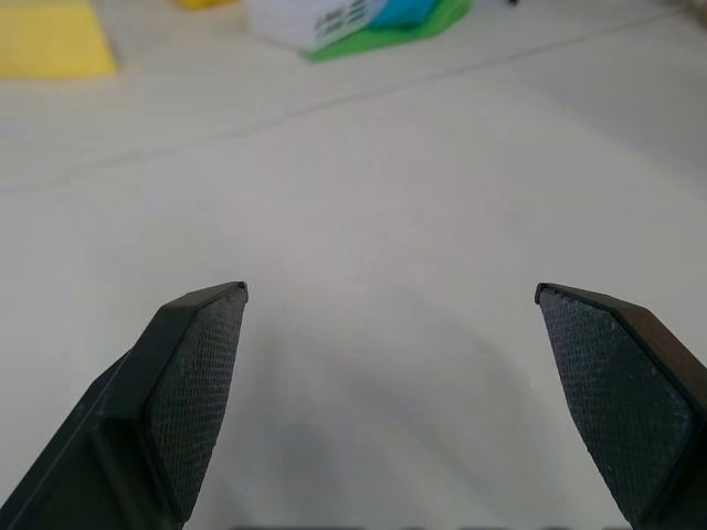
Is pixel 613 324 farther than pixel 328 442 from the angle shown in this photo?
No

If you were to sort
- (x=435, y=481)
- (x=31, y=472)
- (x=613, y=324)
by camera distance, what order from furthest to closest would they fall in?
(x=435, y=481)
(x=613, y=324)
(x=31, y=472)

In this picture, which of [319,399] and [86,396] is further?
[319,399]

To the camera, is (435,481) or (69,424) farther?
(435,481)

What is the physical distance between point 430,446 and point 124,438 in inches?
3.50

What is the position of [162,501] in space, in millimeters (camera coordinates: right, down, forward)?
(-28, 35, 65)

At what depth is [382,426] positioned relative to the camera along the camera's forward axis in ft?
0.426

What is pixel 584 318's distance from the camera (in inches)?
3.27

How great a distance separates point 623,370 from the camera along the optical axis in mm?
71

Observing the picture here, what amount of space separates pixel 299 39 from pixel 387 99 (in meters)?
0.114

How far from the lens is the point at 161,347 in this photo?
0.068 meters

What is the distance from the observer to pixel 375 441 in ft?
0.417

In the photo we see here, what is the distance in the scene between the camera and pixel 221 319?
0.087 meters

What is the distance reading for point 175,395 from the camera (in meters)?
0.066

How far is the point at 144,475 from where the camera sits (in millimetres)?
61

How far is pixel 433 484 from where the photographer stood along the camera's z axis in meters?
0.117

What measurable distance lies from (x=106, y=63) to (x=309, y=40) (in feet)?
0.523

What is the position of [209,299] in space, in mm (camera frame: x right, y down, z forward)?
(-27, 6, 84)

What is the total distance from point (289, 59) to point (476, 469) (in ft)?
1.125

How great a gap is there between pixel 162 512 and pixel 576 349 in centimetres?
7.9

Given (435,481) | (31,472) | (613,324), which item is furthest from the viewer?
(435,481)

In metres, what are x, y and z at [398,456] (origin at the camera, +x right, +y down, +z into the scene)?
(0.013, 0.054, 0.124)

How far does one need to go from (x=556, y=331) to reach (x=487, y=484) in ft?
0.149
